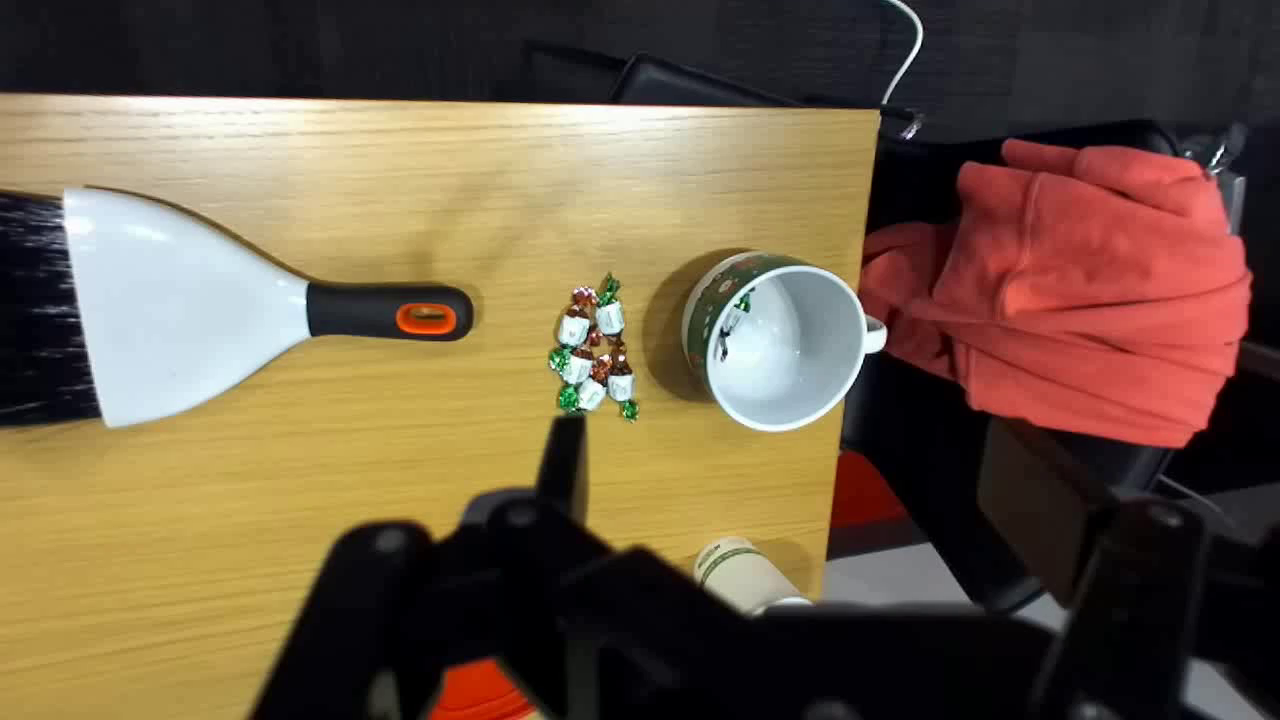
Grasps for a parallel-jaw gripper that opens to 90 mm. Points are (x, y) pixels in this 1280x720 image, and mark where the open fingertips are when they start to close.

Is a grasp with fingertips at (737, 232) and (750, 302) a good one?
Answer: Yes

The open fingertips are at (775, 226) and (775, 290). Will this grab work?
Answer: Yes

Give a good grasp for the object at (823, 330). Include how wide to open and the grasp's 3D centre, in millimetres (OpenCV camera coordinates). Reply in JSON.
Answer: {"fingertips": [[685, 381], [760, 300]], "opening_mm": 86, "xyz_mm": [60, -18, 575]}

